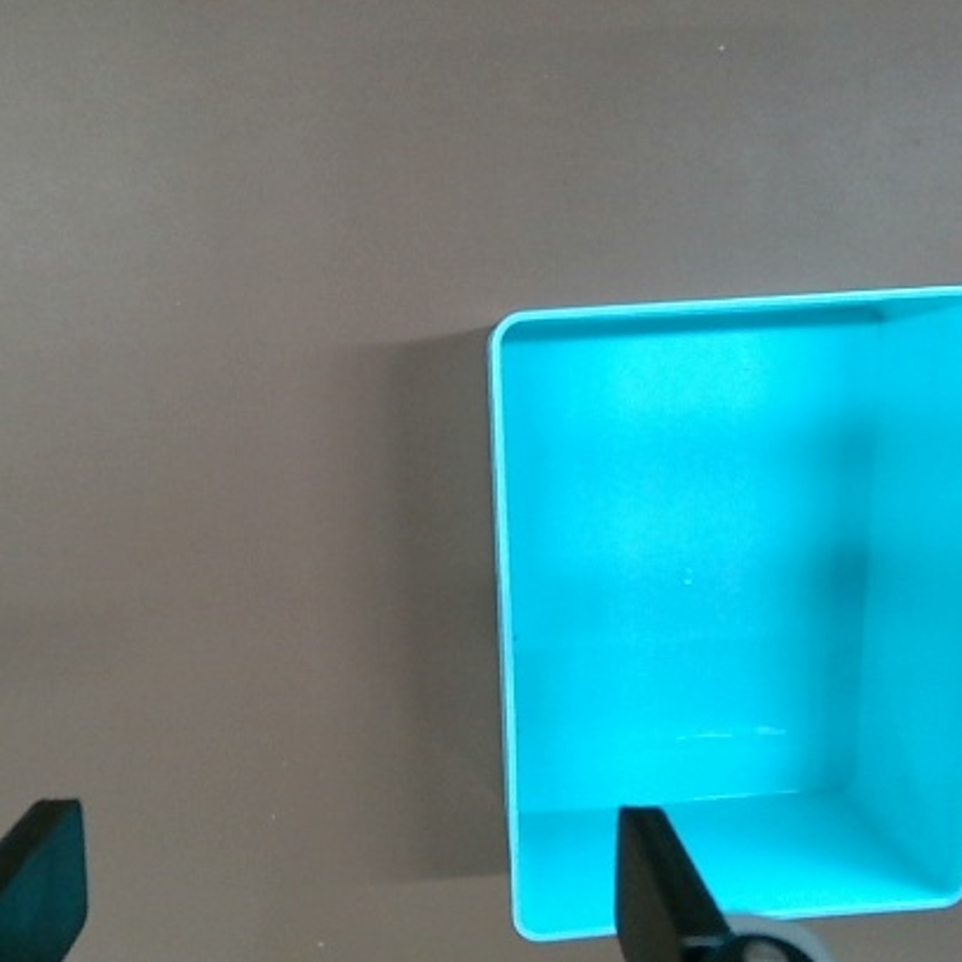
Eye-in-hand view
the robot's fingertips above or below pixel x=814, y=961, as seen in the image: above
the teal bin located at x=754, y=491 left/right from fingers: 207 millimetres right
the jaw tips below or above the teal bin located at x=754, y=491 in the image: below
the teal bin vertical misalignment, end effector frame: 21 millimetres up
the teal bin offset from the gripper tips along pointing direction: 361 millimetres
